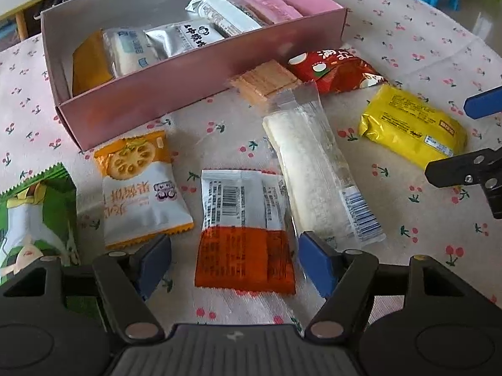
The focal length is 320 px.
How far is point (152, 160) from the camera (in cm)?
18.0
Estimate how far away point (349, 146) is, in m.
0.204
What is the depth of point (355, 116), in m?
0.221
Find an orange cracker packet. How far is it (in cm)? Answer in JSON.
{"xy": [244, 252], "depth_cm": 14.9}
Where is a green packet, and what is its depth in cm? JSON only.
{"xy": [33, 218], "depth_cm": 12.9}
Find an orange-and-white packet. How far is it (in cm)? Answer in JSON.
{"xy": [146, 205], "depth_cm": 16.5}
